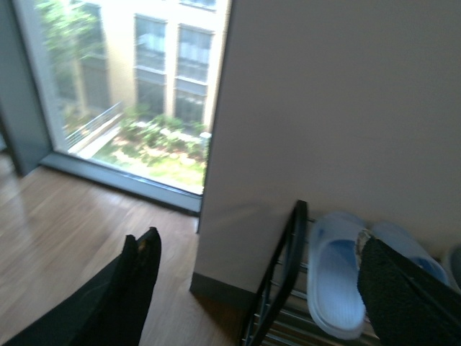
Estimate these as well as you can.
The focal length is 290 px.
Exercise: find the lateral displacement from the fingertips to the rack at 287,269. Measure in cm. right by 7.8
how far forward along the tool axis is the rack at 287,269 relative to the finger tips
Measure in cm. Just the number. 22.9
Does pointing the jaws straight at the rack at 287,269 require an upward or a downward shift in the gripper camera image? down
